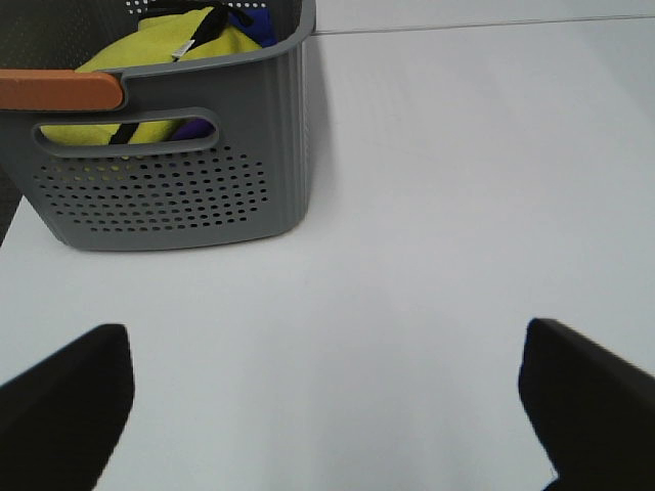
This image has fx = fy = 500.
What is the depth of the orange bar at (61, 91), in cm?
28.0
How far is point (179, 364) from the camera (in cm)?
36.8
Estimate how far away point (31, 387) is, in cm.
8.8
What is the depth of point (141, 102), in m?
0.302
